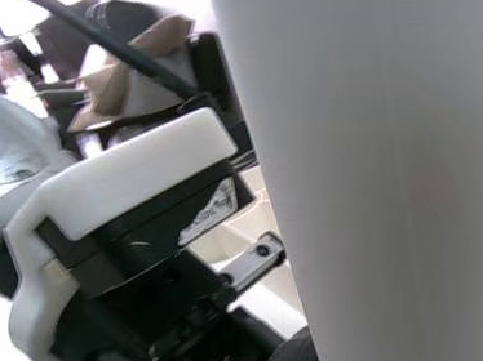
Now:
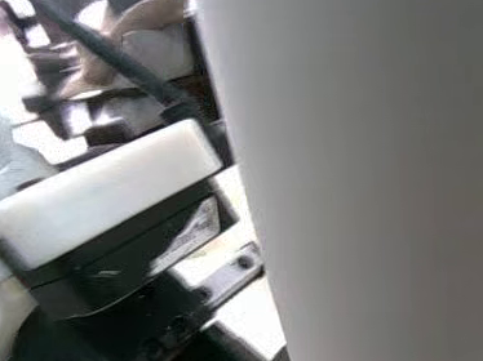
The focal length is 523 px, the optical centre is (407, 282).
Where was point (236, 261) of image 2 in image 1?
[256, 248]
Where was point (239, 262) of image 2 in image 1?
[259, 250]
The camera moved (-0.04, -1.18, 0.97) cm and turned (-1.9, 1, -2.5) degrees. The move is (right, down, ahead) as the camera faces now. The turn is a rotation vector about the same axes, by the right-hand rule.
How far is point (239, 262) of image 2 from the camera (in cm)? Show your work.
Same point in image 1: (259, 250)
Lens distortion: small
With the camera's turn undone = (259, 250) rotated by (1.9, -1, 2.5) degrees = (251, 226)
Shift in y = 226 - 262 = -36 px
Pixels from centre = 226 - 282 = -56 px
Depth = (focal length × move down - pixels from centre × move ahead) / shift = (523 × (-1.18) - (-56) × 0.97) / (-36) = (-617.14 - (-54.32)) / (-36) = -562.82 / (-36) = 15.6 cm
